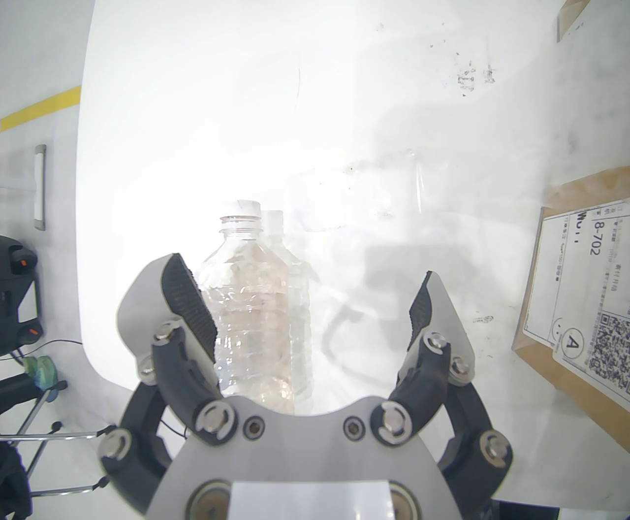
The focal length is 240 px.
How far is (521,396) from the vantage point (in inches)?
6.27

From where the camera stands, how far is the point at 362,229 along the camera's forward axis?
18.0cm

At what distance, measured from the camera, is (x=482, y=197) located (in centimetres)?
15.6

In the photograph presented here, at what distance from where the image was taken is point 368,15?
6.39 inches

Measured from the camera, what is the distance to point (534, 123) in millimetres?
142

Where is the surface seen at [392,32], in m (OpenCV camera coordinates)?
(0.062, -0.167, 0.159)

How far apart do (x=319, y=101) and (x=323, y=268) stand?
13.1 centimetres

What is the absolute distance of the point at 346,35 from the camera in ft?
0.552

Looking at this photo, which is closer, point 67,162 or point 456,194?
point 456,194

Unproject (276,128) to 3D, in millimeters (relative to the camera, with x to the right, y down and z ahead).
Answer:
(-25, -110, 191)

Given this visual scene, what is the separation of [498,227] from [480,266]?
0.028 metres

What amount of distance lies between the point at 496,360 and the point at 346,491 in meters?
0.168

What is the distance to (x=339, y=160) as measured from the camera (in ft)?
0.590

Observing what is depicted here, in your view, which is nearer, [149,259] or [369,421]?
[369,421]

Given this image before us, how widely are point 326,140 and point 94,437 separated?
212.3 centimetres

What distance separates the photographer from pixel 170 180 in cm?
22.6

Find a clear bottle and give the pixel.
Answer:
(251, 306)

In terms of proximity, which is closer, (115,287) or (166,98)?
(166,98)
